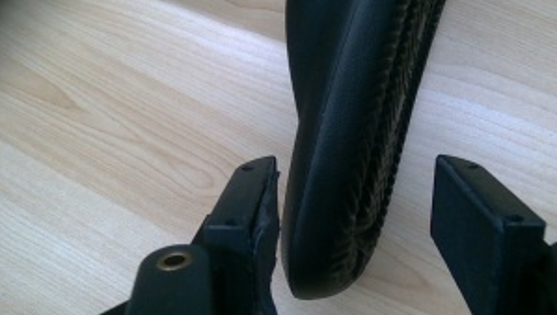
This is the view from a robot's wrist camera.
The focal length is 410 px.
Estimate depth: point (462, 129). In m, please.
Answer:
Around 0.223 meters.
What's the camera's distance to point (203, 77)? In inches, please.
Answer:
Around 10.3 inches.
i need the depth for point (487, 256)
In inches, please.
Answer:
Around 2.8 inches.
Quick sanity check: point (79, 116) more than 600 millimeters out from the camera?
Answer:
No.
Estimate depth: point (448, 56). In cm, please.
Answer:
Around 23.7 centimeters.
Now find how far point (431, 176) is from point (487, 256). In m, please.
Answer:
Around 0.155 meters.
